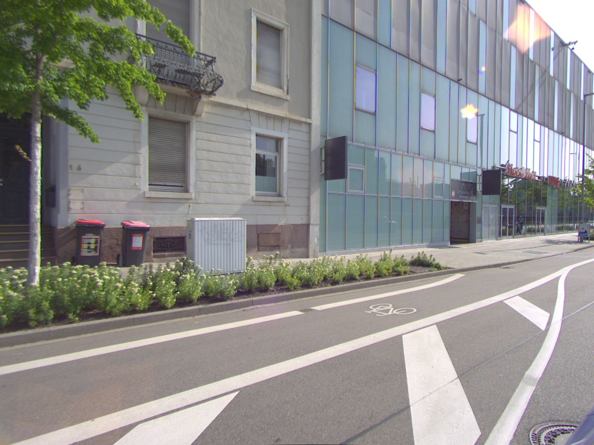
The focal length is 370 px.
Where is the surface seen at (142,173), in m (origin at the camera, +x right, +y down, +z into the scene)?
(-4.10, -1.27, 10.03)

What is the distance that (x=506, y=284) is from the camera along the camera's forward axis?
340 inches

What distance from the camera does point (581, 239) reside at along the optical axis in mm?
25436

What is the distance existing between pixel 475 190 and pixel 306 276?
18162 millimetres

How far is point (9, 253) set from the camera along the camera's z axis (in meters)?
8.51

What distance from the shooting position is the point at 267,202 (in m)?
12.5

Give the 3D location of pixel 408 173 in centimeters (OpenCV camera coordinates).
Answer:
(551, -231, 1786)

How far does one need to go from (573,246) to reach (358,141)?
49.0ft

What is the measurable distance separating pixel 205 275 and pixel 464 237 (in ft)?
69.5

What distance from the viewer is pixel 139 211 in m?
10.0

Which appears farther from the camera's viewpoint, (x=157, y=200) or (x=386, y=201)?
(x=386, y=201)

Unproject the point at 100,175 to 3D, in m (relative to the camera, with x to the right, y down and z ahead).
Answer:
(-4.88, -1.12, 9.44)

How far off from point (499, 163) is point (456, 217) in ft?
15.4

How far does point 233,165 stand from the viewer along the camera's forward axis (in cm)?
1165

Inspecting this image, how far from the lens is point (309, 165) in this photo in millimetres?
13557

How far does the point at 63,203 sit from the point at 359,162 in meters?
10.8

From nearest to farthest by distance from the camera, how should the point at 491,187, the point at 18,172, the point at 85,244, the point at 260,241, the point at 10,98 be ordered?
1. the point at 10,98
2. the point at 85,244
3. the point at 18,172
4. the point at 260,241
5. the point at 491,187

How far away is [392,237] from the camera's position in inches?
678

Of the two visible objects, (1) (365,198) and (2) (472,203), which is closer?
(1) (365,198)

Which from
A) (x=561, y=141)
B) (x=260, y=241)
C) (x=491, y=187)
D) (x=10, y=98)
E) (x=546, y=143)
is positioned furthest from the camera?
(x=561, y=141)

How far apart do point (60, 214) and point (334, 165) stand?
28.3 feet

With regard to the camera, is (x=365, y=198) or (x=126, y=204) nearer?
(x=126, y=204)

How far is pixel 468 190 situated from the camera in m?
21.7
